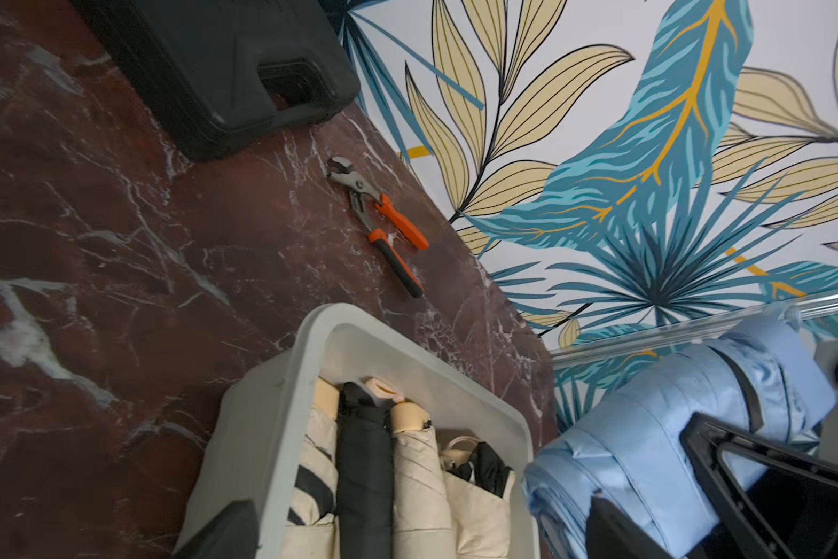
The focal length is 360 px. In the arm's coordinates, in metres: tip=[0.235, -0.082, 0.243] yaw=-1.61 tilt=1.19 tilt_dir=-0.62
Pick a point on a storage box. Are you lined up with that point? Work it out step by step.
Storage box: pixel (345, 346)
Spot straight below the gripper: (111, 497)
Error right in the image ≈ 0.073 m
Error up in the image ≈ 0.086 m
Image right, in the arm's axes = (cos(yaw), sin(yaw)) = (cos(-1.61), sin(-1.61)) = (-0.039, -0.999)
Image up, in the arm's axes = (-sin(yaw), cos(yaw)) = (0.999, -0.039)
Move = error right × image right + error up × image up = 0.073 × (-0.039, -0.999) + 0.086 × (0.999, -0.039) = (0.083, -0.076) m
New position = tip + move = (0.235, -0.082) + (0.083, -0.076) = (0.318, -0.158) m
Distance to move = √(0.083² + (-0.076)²) = 0.113 m
Lined up (within 0.02 m)? 0.113 ≥ 0.02, so no
